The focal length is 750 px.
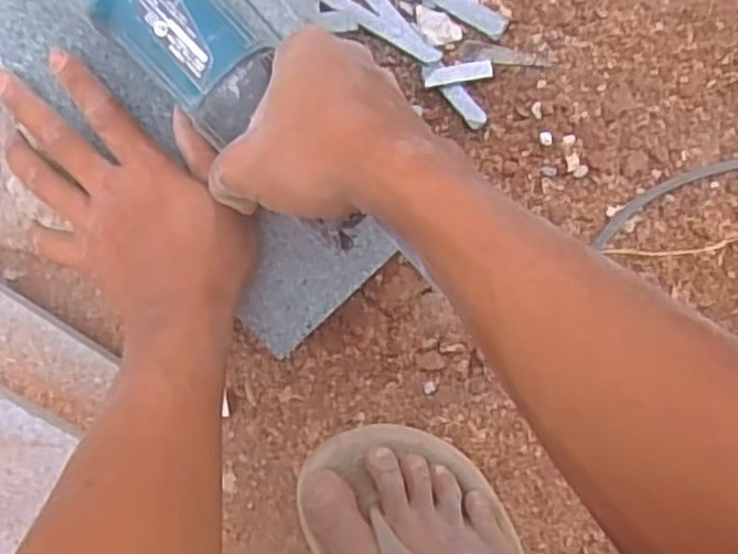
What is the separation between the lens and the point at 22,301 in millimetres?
513

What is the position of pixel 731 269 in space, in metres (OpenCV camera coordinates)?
(0.245, -0.005, 0.511)

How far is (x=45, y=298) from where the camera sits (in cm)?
54.5

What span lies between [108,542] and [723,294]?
42.1 centimetres

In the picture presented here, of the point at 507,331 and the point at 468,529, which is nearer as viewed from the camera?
the point at 507,331

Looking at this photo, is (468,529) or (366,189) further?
(468,529)

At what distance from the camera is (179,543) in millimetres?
296

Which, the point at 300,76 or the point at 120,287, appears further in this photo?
the point at 120,287

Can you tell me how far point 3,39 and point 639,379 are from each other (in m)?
0.39

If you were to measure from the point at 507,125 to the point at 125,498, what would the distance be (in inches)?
13.53

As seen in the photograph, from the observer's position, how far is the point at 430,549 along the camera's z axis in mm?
464

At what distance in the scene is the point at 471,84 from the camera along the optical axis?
0.51 meters

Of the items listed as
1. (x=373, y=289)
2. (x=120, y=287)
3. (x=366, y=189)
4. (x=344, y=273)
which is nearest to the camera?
(x=366, y=189)

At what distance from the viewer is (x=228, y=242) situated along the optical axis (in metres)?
0.41

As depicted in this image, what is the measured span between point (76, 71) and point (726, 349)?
1.177 feet

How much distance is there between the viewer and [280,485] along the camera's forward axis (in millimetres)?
510

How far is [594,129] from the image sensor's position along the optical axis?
500 mm

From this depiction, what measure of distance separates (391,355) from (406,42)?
211mm

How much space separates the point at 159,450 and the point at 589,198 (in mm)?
331

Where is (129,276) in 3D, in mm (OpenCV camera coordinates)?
(-135, 0, 418)

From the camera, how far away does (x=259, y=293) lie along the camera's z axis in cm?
45.9

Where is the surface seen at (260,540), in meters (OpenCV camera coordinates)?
(-0.076, 0.183, 0.521)

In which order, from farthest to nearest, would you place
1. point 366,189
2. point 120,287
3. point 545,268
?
point 120,287
point 366,189
point 545,268
